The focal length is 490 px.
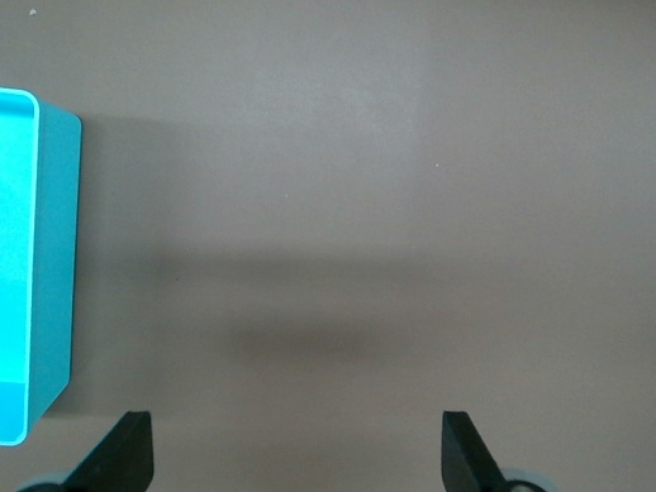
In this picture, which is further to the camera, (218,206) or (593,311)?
(593,311)

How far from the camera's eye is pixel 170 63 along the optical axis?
0.48 meters

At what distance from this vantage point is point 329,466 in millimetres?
569

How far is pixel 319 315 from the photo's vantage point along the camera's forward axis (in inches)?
21.15

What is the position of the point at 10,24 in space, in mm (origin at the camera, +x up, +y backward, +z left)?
(217, -471, 310)

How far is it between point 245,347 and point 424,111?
0.32 m

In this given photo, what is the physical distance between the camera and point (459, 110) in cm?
50.4

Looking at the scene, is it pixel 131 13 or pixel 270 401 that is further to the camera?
pixel 270 401

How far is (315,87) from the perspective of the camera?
494 mm

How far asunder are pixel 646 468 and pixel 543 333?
22.2cm

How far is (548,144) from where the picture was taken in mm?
515

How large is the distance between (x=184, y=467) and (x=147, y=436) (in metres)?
0.47

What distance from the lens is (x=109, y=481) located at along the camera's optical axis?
12.3cm

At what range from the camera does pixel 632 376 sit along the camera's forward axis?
1.860ft

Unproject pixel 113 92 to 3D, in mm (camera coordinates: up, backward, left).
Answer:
(154, -487, 215)

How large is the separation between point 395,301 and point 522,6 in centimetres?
33.1

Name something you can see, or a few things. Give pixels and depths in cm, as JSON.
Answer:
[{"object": "bin", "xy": [52, 256], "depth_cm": 46.2}]

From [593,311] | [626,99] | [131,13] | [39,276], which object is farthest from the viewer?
[593,311]
